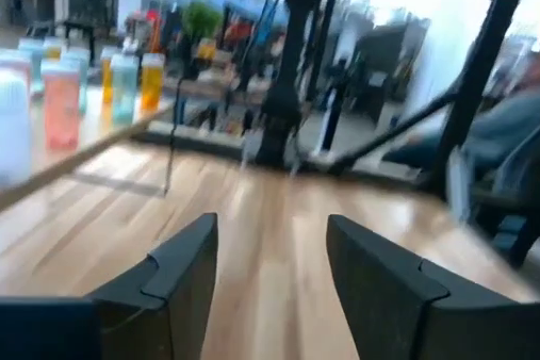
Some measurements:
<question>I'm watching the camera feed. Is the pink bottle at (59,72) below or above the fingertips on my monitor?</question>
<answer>above</answer>
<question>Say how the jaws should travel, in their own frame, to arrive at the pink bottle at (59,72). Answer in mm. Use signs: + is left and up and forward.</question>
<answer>(146, 38, 158)</answer>
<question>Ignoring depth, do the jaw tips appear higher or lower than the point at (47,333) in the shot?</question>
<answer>higher</answer>
